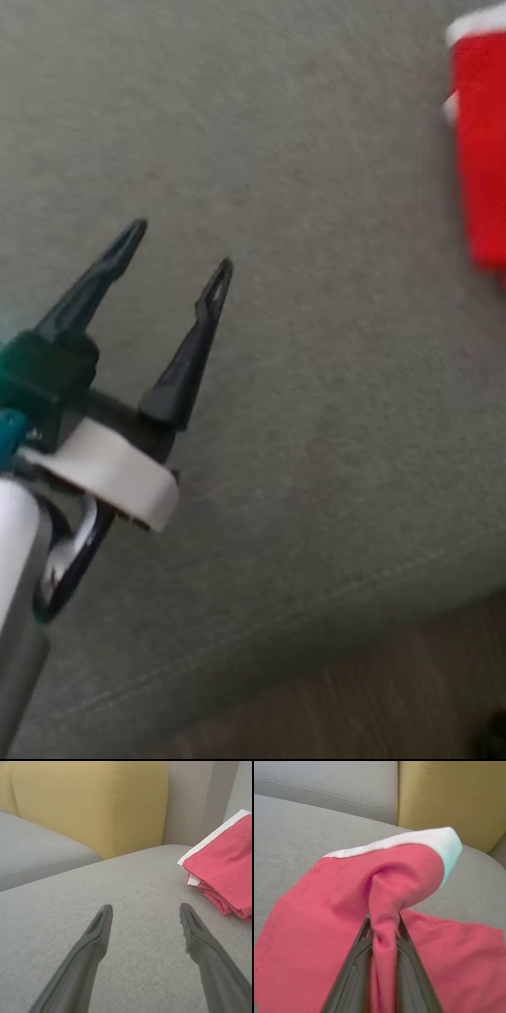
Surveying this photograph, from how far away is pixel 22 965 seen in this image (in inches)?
6.87

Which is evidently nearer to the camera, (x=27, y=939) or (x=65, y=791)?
(x=27, y=939)

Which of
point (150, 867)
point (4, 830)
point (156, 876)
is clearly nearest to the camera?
point (156, 876)

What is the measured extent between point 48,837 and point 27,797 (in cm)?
65.0

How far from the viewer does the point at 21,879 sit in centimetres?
47.4

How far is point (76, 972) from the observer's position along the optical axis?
6.5cm

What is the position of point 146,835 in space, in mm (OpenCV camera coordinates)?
(86, -213, 714)

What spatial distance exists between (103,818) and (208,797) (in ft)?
1.344

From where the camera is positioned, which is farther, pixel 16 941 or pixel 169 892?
pixel 169 892

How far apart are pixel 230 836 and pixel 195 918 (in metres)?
0.232

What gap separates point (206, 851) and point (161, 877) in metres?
0.108

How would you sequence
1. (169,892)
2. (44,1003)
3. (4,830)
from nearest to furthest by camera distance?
1. (44,1003)
2. (169,892)
3. (4,830)

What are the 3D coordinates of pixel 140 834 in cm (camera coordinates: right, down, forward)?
(5.8, -20.9, 68.6)

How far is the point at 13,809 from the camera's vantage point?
1.430 m

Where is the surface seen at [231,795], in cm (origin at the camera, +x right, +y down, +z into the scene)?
(49.8, -43.8, 77.1)

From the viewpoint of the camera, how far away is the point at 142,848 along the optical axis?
727mm

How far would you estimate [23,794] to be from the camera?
1.163 meters

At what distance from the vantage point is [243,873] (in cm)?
23.2

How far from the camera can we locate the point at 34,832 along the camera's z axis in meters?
0.722

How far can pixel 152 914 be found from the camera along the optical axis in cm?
24.7

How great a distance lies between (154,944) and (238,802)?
87.9cm

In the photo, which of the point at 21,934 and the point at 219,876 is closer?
the point at 21,934

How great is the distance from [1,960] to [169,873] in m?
0.317
